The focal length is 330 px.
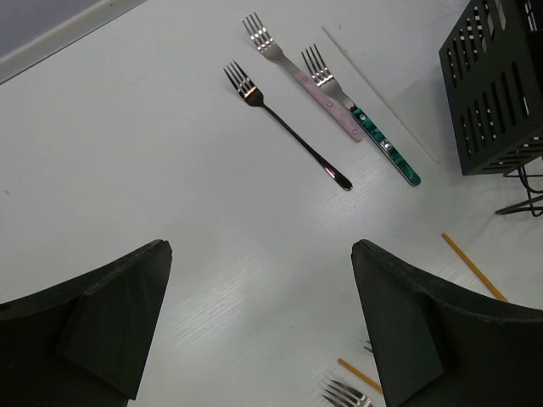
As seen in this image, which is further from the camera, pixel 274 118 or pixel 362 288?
pixel 274 118

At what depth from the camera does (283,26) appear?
43.8cm

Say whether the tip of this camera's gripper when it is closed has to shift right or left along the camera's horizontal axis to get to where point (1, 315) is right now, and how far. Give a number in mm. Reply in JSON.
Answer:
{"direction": "left", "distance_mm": 52}

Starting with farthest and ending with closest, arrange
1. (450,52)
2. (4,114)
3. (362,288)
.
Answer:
(4,114) → (450,52) → (362,288)

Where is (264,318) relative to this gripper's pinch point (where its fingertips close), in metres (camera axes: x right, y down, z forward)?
(-0.005, 0.102, 0.206)

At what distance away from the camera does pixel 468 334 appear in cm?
6.2

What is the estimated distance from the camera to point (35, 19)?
1.416 ft

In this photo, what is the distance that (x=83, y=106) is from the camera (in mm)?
414

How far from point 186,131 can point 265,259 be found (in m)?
0.183

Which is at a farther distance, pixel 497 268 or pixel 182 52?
pixel 182 52

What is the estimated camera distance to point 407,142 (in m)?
0.400

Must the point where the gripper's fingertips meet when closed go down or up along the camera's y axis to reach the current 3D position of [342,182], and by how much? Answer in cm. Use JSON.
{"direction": "up", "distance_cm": 4.6}

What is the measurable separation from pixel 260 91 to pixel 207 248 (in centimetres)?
20.3

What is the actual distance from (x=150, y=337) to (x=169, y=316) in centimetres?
24.6

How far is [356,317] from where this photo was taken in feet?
1.166

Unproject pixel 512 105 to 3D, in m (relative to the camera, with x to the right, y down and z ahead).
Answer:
(0.192, -0.082, 0.263)

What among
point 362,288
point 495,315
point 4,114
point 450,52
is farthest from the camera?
point 4,114

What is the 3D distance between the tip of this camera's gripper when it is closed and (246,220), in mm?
232

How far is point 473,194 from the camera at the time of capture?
1.264 ft

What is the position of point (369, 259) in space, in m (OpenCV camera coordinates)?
(0.037, 0.019, 0.127)

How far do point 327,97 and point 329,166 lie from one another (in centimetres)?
8.8

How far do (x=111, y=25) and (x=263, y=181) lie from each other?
30.1 cm

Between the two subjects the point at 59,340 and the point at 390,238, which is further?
the point at 390,238

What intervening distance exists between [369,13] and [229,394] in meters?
0.497

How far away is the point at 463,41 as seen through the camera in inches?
13.01

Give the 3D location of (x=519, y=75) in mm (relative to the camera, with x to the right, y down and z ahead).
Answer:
(190, -102, 254)

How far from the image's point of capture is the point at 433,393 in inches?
3.11
